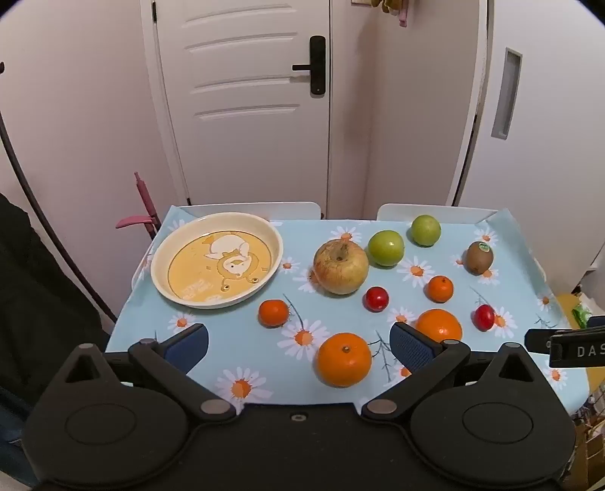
Which is nearer in depth, the empty plate or the point at <247, 129>?
the empty plate
Does the point at <299, 47> appear deeper in the image than the point at <326, 142>? Yes or no?
no
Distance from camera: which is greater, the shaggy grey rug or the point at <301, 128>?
no shaggy grey rug visible
distance camera the daisy tablecloth @ <235, 332>
Roughly is fine. Spell it out.
three hundred forty-two millimetres
Tell me if the point at <295, 63> is nearer to the camera than 500 millimetres. Yes or no?
no
